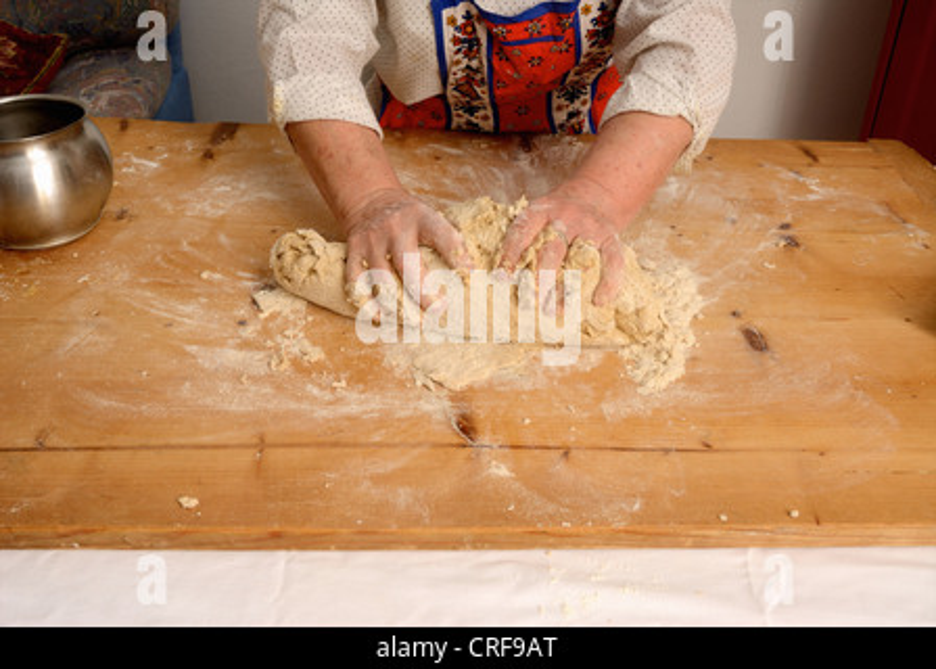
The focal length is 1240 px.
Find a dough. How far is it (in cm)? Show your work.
Pixel: (469, 362)
Opposite edges: (272, 266), (690, 325)
Apparent span = √((690 − 272)² + (325 − 266)²) = 422 px
Physical span ≈ 35.0 cm
Distance from the camera = focal length × physical span ÷ apparent span = 1240 × 35.0 ÷ 422 = 102.8 cm
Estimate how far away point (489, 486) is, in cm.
90.7
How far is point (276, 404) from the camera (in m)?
0.963
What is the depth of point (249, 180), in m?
1.217
